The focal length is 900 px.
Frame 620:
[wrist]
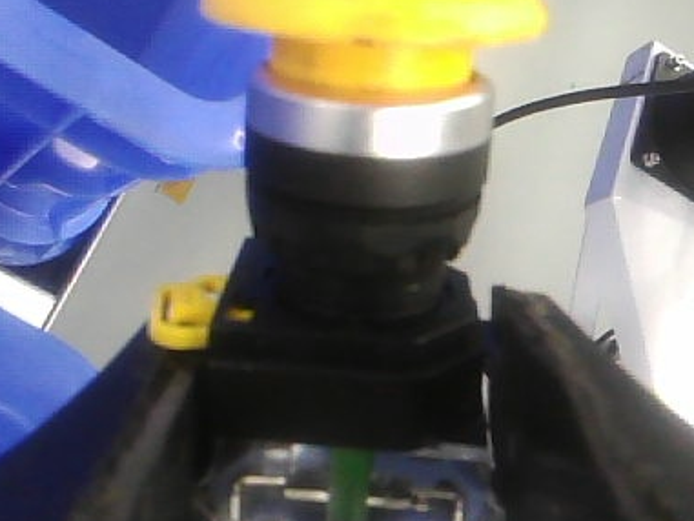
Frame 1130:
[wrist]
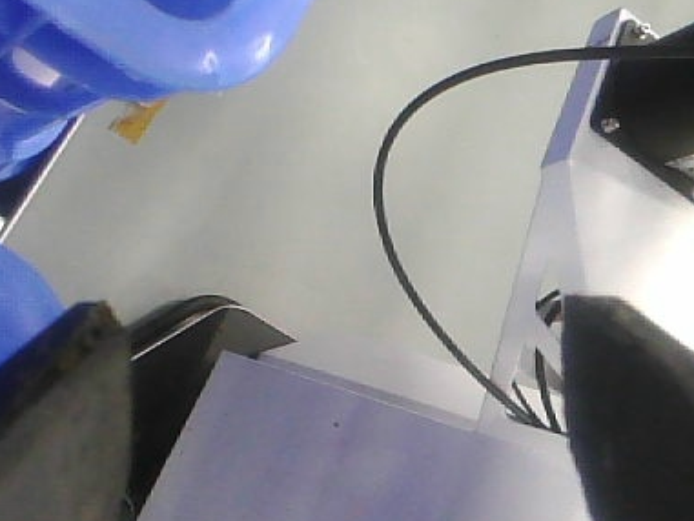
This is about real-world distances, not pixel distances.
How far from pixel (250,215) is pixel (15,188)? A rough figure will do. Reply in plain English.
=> The distance is about 0.95 metres.
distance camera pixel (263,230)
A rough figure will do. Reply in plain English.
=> That's 1.29 metres.
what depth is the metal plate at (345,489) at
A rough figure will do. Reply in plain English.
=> Somewhere near 0.73 metres.
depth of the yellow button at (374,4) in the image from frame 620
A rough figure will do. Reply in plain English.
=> 0.08 metres or so.
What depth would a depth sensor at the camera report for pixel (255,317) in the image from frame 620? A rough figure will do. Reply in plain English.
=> Roughly 0.10 metres.
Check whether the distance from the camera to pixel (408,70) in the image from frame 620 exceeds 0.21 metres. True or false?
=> False.
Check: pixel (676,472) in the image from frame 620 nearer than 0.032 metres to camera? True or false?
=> False.
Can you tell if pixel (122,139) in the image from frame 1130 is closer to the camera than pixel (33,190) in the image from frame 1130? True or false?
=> False.
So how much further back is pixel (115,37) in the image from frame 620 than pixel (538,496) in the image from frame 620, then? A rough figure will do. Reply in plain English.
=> Approximately 0.26 metres.
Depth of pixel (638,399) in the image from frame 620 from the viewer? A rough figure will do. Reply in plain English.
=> Somewhere near 0.09 metres.
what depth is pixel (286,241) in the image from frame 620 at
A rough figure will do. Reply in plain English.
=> I'd estimate 0.10 metres.
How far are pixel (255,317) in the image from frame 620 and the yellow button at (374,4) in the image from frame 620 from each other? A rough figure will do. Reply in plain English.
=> Just about 0.04 metres.
